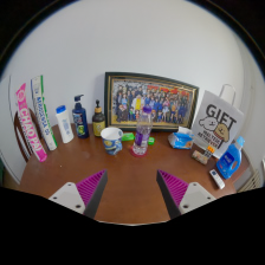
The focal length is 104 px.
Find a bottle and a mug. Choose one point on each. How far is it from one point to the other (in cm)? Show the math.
Bottle: at (142, 134), depth ≈ 40.7 cm
Mug: at (113, 140), depth ≈ 39.4 cm
Gap in the image plane ≈ 11.7 cm
Depth gap = 40.7 − 39.4 = 1.3 cm
Total distance = √(gap in the image plane² + depth gap²) = √(11.7² + 1.3²) = 11.8 cm
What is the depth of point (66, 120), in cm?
44.3
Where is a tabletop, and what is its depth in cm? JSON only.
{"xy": [130, 172], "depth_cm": 40.1}
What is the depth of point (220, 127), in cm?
43.0
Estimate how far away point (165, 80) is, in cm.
52.0
